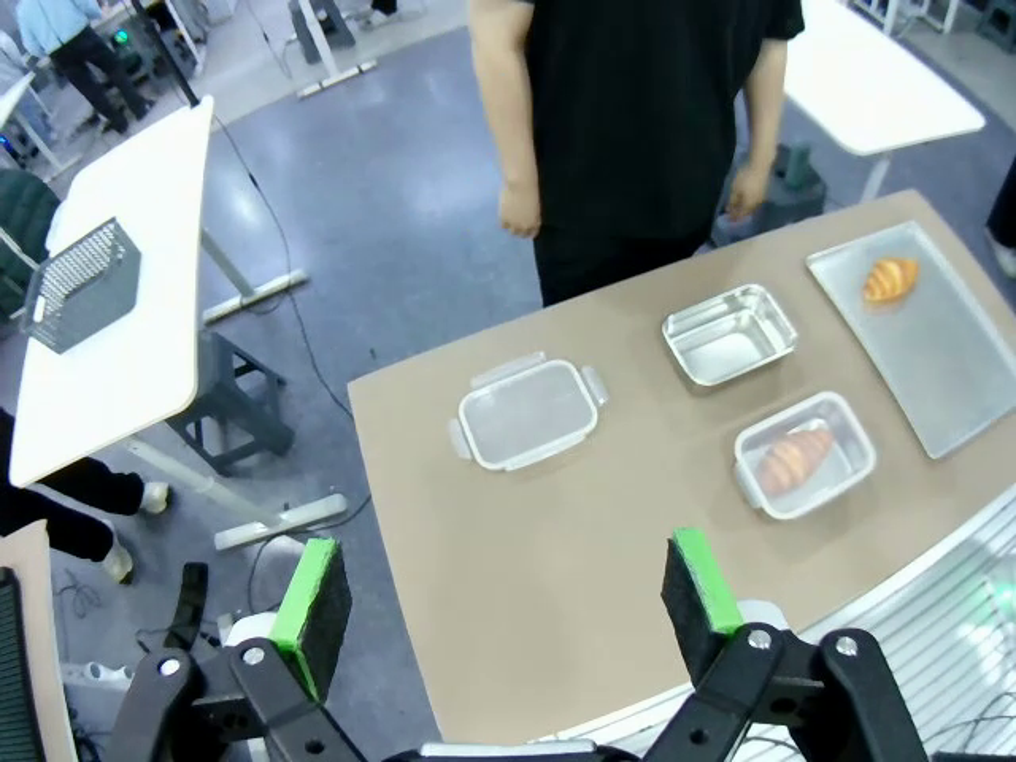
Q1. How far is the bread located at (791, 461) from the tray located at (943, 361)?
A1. 38.3 cm

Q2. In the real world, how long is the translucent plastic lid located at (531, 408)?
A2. 22.7 cm

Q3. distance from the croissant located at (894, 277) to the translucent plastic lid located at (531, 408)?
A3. 65.7 cm

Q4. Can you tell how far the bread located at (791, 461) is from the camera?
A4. 71.2 cm

